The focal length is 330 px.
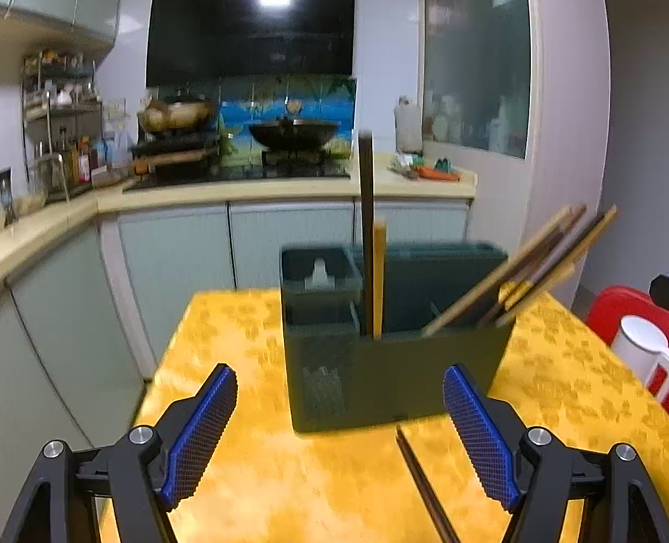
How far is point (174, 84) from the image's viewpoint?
107.2cm

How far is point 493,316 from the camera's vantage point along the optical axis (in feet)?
0.968

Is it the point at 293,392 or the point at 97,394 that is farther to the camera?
the point at 97,394

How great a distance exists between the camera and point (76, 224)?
27.84 inches

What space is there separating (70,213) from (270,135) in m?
0.658

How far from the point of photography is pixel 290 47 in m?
1.085

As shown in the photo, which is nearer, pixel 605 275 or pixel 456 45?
pixel 456 45

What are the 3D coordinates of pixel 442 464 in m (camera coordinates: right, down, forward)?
(0.099, 0.176, 0.256)

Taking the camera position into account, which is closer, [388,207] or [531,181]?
[531,181]

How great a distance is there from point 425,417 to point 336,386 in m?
0.114

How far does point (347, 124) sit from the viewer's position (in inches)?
54.03

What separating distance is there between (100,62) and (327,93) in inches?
43.52

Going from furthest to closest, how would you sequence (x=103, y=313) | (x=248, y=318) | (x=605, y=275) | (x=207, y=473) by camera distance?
(x=605, y=275) → (x=103, y=313) → (x=248, y=318) → (x=207, y=473)

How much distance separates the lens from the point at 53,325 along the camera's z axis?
23.51 inches

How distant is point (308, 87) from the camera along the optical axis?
1277mm

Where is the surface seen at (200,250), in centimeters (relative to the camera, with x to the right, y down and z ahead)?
(-39.9, -6.5, 94.1)

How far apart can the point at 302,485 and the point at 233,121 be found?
55.19 inches

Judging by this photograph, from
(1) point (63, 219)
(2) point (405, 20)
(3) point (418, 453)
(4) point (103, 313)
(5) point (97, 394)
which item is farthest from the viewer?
(2) point (405, 20)

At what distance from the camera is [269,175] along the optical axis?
39.38 inches

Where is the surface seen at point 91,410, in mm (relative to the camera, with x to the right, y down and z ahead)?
(-704, 393, 709)

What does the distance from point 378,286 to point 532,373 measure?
0.291 m

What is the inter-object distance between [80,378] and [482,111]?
1435 mm

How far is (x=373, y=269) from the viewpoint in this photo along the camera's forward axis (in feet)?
0.702
